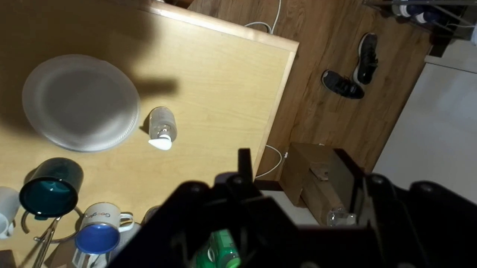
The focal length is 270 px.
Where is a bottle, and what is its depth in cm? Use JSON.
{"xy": [163, 128], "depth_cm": 55.8}
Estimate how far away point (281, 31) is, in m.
1.492
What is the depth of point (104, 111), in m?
0.612
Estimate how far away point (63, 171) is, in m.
0.582
